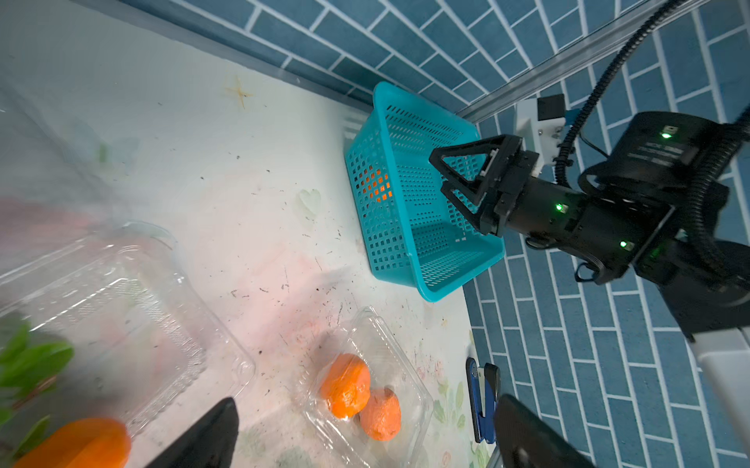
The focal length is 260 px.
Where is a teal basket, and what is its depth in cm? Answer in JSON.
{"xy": [428, 252], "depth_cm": 53.1}
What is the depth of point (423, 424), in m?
0.437
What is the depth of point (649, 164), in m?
0.203
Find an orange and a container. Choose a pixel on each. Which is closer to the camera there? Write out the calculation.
Orange: pixel (345, 389), depth: about 28.5 cm
Container: pixel (368, 342), depth: about 38.0 cm
Compare the depths: 28.5 < 38.0
Closer to the camera: orange
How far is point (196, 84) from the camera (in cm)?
26.9
